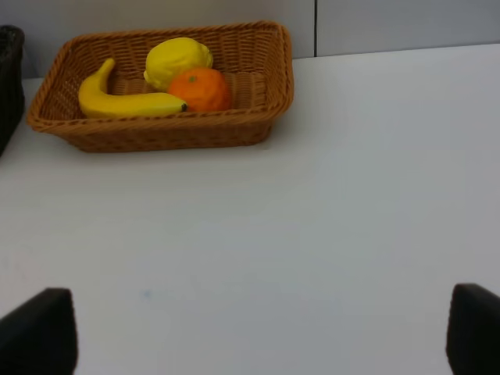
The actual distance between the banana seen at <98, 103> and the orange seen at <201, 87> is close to thirteen centimetres.
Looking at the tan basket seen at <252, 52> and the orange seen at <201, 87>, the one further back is the tan basket.
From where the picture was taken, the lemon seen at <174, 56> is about fifty-seven centimetres away.
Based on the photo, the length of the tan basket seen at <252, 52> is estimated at thirty centimetres.
